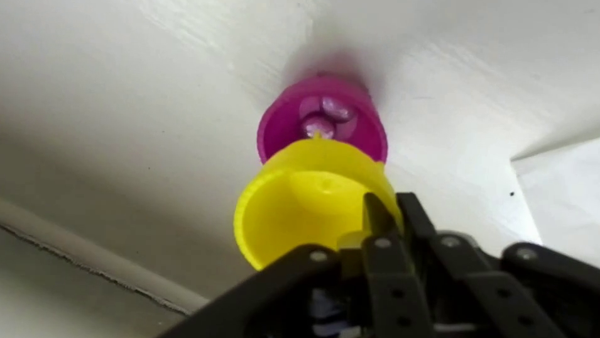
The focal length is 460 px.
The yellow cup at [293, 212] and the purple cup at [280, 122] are 0.05 metres apart.
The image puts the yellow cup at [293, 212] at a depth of 0.18 metres.
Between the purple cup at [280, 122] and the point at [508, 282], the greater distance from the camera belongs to the purple cup at [280, 122].
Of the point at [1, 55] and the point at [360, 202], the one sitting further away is the point at [1, 55].
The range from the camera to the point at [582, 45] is 0.19 metres.
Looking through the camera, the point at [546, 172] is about 0.23 metres away.
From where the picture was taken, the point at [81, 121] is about 0.26 metres away.
